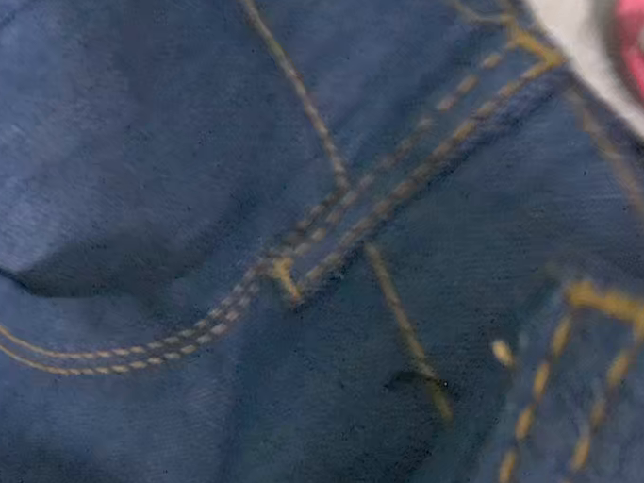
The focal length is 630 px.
Looking at this photo, what's the depth of point column 227, row 216?
(A) 28.4 cm
(B) 54.3 cm
(C) 14.8 cm
(D) 7.8 cm
Answer: (C)
From the camera's point of view, is point column 637, row 91 more than 19 cm away?
(A) Yes
(B) No
Answer: (B)
What's the camera's distance to point column 207, row 239?
(A) 7.3 cm
(B) 30.8 cm
(C) 63.3 cm
(D) 15.0 cm
Answer: (D)
Depth to point column 159, row 313, please.
(A) 45.0 cm
(B) 77.6 cm
(C) 26.1 cm
(D) 15.1 cm
Answer: (D)
So is point column 29, row 385 further from the camera than 7 cm, would you say?
(A) No
(B) Yes
Answer: (B)
